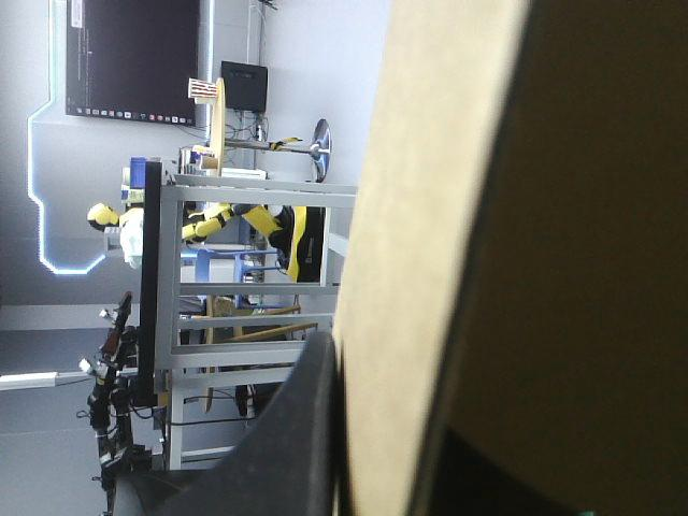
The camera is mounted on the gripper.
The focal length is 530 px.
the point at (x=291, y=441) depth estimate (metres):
0.08
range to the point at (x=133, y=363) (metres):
2.09
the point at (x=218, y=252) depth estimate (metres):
4.86
